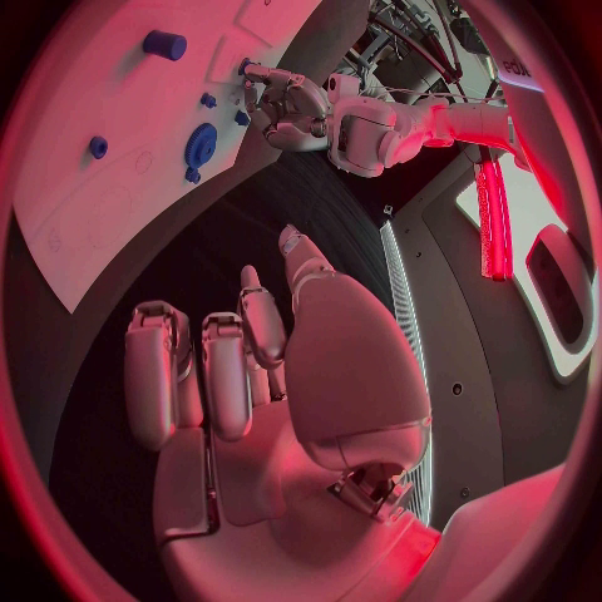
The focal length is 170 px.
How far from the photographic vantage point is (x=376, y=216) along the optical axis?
2.629 m

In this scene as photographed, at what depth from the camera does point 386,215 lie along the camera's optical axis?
2555mm

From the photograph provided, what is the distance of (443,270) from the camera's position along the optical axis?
133.4 centimetres

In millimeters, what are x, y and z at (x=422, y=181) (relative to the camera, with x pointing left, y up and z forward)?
(-2014, 1540, 2009)

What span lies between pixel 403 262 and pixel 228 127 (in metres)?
2.243

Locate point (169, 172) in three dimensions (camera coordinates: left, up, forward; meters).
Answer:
(0.182, 0.148, 0.175)

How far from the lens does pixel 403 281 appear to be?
1776 millimetres

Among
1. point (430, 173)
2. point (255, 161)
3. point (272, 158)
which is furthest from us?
point (430, 173)

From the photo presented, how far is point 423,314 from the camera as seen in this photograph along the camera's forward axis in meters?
1.376

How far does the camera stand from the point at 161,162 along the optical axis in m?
0.148

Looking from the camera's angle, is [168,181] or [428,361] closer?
[168,181]

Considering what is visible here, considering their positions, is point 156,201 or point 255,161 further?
point 255,161

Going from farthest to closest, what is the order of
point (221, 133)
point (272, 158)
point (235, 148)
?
1. point (272, 158)
2. point (235, 148)
3. point (221, 133)

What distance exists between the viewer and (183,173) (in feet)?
0.677

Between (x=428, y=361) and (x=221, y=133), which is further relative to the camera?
(x=428, y=361)

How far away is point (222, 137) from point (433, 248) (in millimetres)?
2166

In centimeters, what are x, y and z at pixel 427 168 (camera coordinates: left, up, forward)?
(-204.9, 166.5, 186.8)

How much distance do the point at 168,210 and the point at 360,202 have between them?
294.8 centimetres

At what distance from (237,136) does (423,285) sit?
1918 millimetres

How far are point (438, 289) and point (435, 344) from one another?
47.3cm

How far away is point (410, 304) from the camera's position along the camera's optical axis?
5.101ft

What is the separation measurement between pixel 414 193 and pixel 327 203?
186.5 centimetres

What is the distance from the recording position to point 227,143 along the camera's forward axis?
26.6 cm
